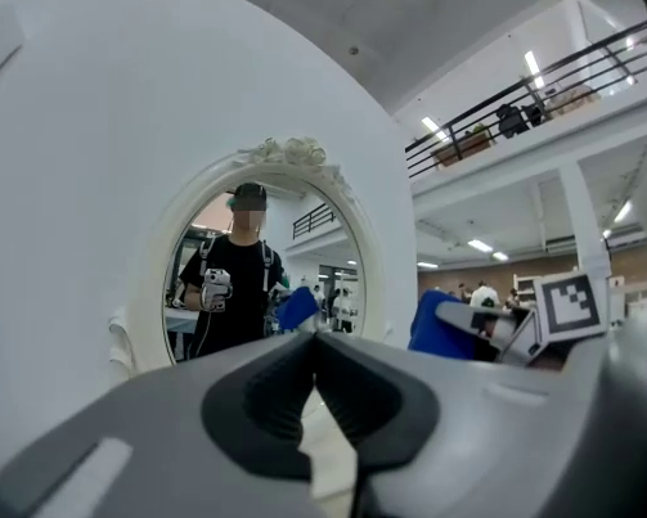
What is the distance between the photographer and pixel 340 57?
2.682 metres

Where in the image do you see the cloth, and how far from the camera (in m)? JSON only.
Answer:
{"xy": [439, 324], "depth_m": 0.233}

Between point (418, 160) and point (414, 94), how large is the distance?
142.5cm

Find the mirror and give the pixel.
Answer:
(257, 279)

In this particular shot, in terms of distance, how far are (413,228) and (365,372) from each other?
2.410 feet

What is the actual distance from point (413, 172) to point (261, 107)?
3288 mm

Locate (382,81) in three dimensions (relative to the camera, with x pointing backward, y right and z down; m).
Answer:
(-2.963, 1.297, -3.580)

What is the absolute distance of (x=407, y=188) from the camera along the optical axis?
725 mm

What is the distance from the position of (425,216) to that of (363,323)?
2.829 m

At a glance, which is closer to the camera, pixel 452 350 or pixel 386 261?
pixel 452 350

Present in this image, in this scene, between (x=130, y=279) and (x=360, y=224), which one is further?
(x=360, y=224)

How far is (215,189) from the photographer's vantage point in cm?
31.8

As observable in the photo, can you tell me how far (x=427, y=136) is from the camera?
259.1cm

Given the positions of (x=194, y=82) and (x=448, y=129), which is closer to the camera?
(x=194, y=82)

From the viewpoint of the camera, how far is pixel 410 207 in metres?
0.722

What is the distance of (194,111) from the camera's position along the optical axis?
0.297 meters

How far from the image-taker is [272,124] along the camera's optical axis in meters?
0.399

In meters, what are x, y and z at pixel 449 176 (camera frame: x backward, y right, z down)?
(-2.126, 1.630, -1.007)

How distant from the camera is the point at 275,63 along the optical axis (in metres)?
0.437
